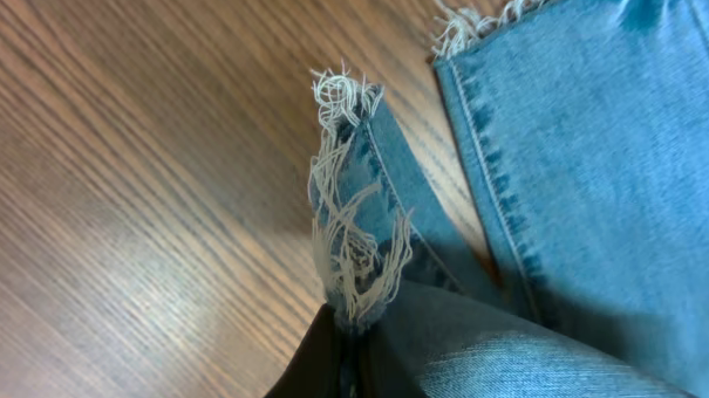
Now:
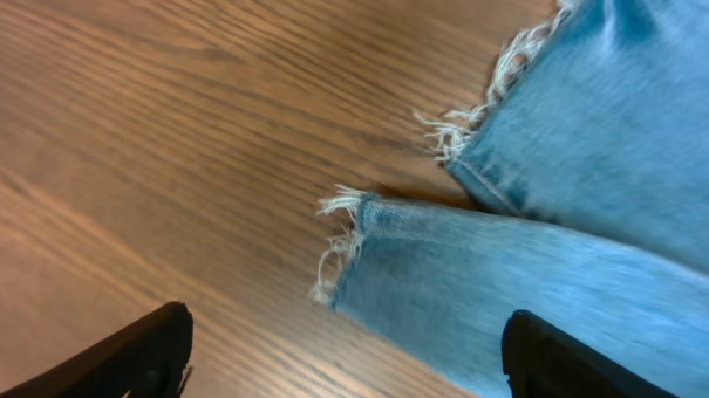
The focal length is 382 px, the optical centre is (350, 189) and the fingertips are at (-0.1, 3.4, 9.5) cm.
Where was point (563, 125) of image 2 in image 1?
[550, 71]
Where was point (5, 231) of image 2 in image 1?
out of view
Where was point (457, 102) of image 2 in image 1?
[472, 3]
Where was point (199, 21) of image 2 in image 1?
out of view
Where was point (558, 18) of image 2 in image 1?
out of view
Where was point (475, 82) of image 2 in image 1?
out of view
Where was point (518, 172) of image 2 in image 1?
[492, 98]
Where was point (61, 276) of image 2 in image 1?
out of view
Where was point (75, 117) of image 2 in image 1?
out of view
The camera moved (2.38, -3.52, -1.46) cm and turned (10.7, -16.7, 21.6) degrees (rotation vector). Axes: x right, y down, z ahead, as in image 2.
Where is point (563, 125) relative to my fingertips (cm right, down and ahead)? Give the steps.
In image 1: (550, 71)
Lens distortion: small
Corrected for the turn = (550, 71) rotated by (-10.7, 16.7, -21.6) degrees = (642, 34)
Parallax in y = 34 - 125 = -91 px
Pixels from centre = 34 - 189 = -155 px
Depth = (focal length * move down - pixels from centre * move ahead) / parallax = (382 * (-3.52) - (-155) * (-1.46)) / (-91) = (-1344.64 - 226.3) / (-91) = -1570.94 / (-91) = 17.3 cm
Right of the camera = (x - centre x) * depth / focal length = (563 - 350) * 17.3 / 382 = 9.6 cm
Down from the camera = (y - centre y) * depth / focal length = (125 - 189) * 17.3 / 382 = -2.9 cm
Offset = (right, down, depth) - fingertips = (9.6, -2.9, 17.3) - (-0.1, 3.4, 9.5) = (9.7, -6.3, 7.8) cm
Between the fingers? no
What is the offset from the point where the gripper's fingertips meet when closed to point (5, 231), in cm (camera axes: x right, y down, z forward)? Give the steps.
In image 1: out of view, so can't triangulate
Depth by eye: about 23.1 cm
Right of the camera: about -21.2 cm
Down from the camera: about 2.6 cm
Offset = (right, down, depth) - fingertips = (-21.2, 2.6, 23.1) - (-0.1, 3.4, 9.5) = (-21.1, -0.8, 13.6) cm
Between the fingers? no
